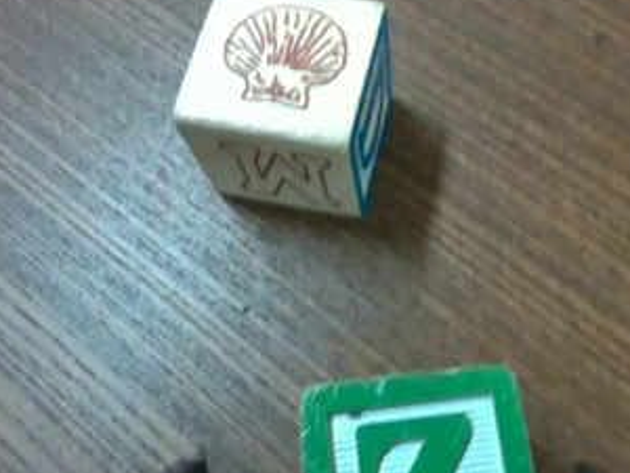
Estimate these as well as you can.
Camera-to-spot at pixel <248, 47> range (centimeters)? 11.9 centimeters
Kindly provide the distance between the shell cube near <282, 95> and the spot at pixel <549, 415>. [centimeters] 7.2 centimeters
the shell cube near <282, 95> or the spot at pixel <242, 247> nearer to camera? the shell cube near <282, 95>
